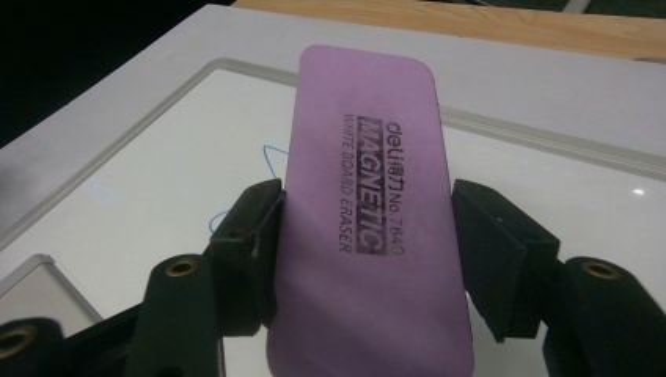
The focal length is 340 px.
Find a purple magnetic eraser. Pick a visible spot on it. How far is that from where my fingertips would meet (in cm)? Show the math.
Where the fingertips would meet: pixel (359, 214), depth ~ 11.2 cm
Purple magnetic eraser: pixel (373, 318), depth ~ 8.1 cm
Forward = object depth - fingertip depth = 8.1 - 11.2 = -3.1 cm
Right of the fingertips ~ 0.1 cm
Down from the fingertips ~ 2.3 cm
Total distance = sqrt(forward**2 + right**2 + down**2) = sqrt((-3.1)**2 + 0.1**2 + 2.3**2) = 3.9 cm
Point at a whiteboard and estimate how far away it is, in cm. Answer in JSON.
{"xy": [142, 211], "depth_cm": 26.6}
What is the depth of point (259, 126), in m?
0.294
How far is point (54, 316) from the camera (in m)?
0.218
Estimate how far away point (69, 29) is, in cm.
48.5
